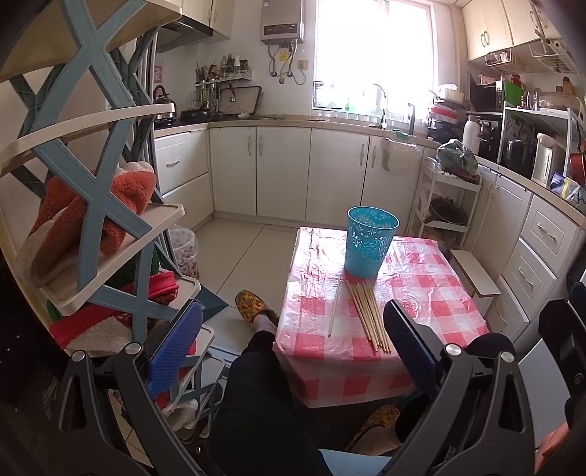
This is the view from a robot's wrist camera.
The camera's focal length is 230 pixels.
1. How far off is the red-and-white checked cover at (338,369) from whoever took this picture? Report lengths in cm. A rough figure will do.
Approximately 38cm.
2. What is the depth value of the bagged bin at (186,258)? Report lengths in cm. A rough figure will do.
102cm.
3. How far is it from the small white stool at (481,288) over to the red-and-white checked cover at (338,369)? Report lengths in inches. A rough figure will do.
35in
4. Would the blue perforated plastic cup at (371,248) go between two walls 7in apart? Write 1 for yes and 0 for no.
1
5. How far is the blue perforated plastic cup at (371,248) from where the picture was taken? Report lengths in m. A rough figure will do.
I'd estimate 0.53m.
